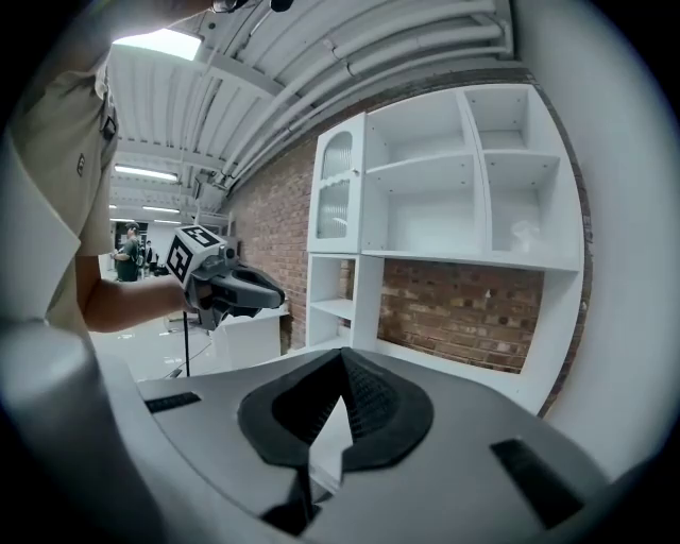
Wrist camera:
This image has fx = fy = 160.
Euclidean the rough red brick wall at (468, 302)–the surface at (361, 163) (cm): 76.0
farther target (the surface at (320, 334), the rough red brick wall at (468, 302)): surface at (320, 334)
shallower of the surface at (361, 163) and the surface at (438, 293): surface at (361, 163)
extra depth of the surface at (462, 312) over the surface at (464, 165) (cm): 22.5
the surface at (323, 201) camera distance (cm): 72.0
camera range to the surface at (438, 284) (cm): 70.2
